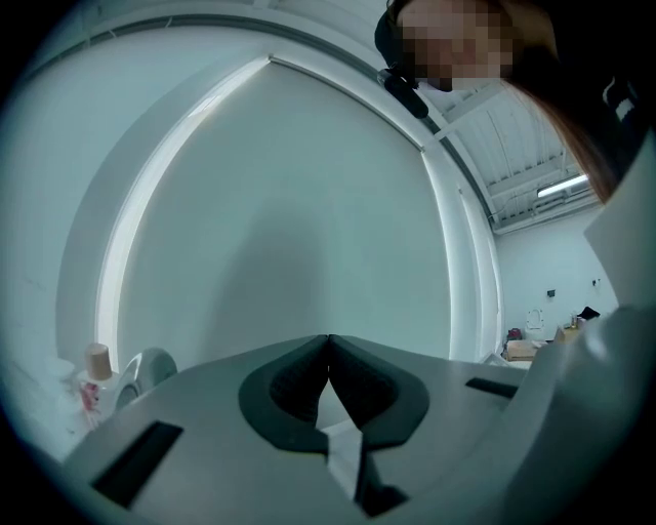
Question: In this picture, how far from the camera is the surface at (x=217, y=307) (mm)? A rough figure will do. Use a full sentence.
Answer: The distance from the camera to the surface at (x=217, y=307) comes out to 298 mm.

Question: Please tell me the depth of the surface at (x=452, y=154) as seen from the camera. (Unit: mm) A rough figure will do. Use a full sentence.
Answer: The surface at (x=452, y=154) sits 1461 mm from the camera.

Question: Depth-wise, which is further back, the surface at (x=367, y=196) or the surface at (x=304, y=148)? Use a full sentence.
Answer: Of the surface at (x=367, y=196) and the surface at (x=304, y=148), the one farther from the camera is the surface at (x=367, y=196).

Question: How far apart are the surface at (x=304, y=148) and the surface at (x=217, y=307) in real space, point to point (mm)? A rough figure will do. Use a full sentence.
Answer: The surface at (x=304, y=148) and the surface at (x=217, y=307) sit about 609 mm from each other.

